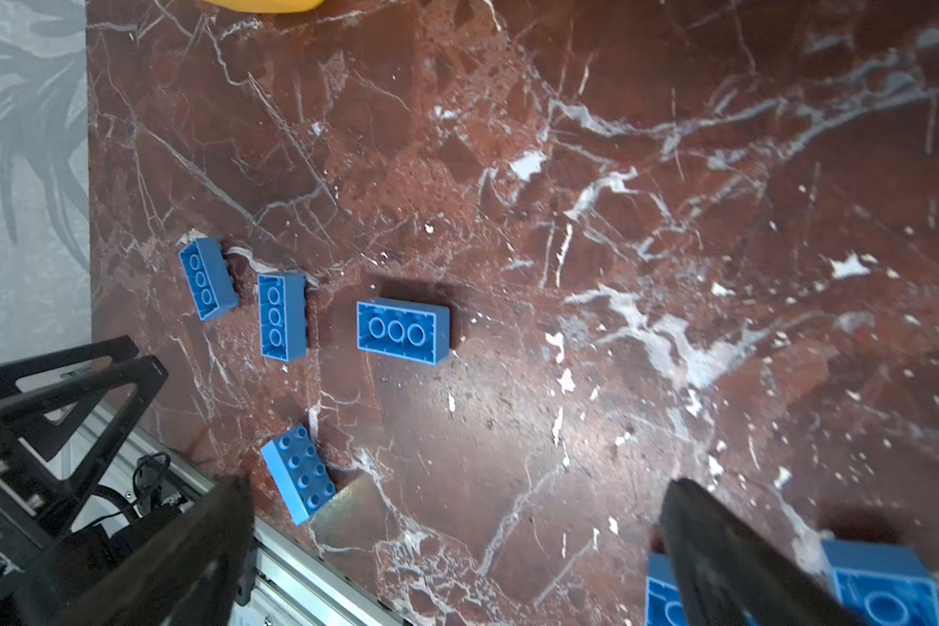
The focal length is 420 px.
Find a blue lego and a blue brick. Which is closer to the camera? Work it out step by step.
Blue lego: at (213, 289), depth: about 37.0 cm
Blue brick: at (398, 327), depth: about 28.7 cm
Depths: 28.7 < 37.0
Closer: blue brick
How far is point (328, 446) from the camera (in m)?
0.353
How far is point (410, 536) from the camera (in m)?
0.319
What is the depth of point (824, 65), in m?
0.184
